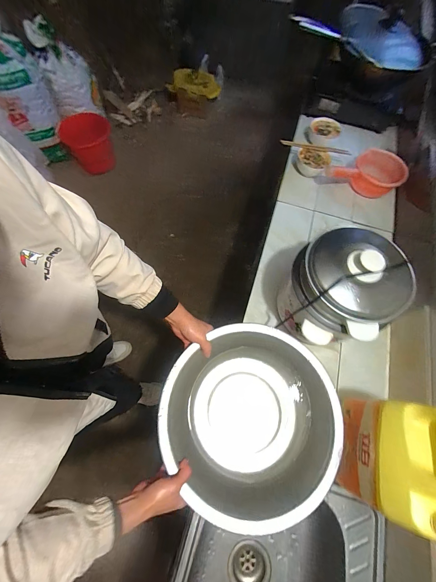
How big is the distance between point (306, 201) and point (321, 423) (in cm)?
71.8

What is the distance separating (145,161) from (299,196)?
4.475 feet

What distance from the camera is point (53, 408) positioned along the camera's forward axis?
267mm

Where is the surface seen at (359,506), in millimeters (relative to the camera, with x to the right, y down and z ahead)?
(320, 487, 554)

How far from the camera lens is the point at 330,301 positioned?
48.2cm

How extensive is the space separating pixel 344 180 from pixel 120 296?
88.2 centimetres

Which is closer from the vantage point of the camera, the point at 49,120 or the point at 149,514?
the point at 149,514

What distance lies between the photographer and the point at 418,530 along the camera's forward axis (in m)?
0.377

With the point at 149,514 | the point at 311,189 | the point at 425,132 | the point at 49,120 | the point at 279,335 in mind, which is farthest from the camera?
the point at 49,120

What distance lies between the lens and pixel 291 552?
62.2 cm

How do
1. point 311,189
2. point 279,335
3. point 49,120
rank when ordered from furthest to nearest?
1. point 49,120
2. point 311,189
3. point 279,335

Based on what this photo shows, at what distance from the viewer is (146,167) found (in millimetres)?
1784

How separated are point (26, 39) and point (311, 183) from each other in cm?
169.2

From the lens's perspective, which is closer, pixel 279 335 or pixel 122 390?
pixel 279 335

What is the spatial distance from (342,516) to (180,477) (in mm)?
396

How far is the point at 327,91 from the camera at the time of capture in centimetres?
101.0

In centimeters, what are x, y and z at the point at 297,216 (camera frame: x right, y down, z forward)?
(28.5, -26.8, 87.9)

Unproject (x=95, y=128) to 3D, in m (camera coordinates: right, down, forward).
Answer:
(-0.808, -1.067, 1.608)

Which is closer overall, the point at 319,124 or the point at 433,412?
the point at 433,412

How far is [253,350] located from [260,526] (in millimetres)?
337

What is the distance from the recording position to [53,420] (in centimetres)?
27.0

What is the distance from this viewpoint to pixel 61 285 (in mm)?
285

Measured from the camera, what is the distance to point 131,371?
1.244 metres
